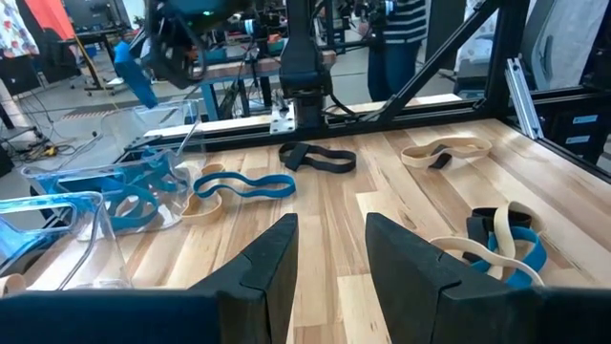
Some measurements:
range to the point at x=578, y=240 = 12.3 inches
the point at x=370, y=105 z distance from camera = 28.7 inches
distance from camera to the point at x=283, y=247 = 3.0 inches
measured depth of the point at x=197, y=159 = 22.3 inches
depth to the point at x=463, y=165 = 18.2 inches
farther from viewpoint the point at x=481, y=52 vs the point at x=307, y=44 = The point at x=481, y=52
